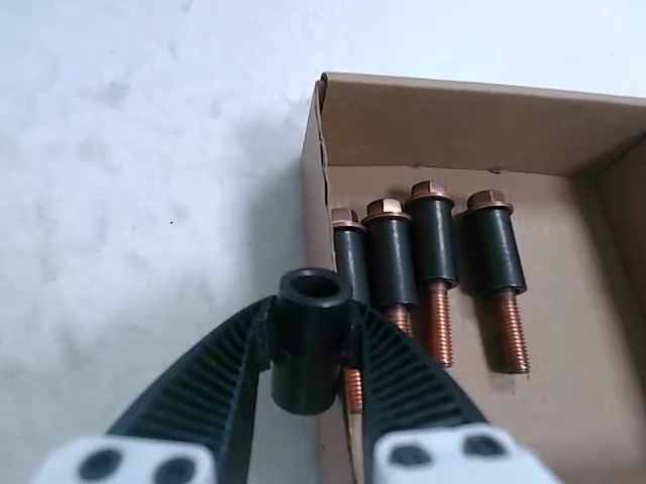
* **nearest to cam (the black sleeve located at (306, 338)|the cardboard box located at (444, 111)):** the black sleeve
* **estimated depth of the spot at pixel (353, 251):** 18 cm
* **the spot at pixel (548, 75) depth beyond the spot at pixel (150, 27):** 4 cm
* **estimated 3D distance, the cardboard box located at (444, 111) to the black sleeve located at (306, 338):** 11 cm
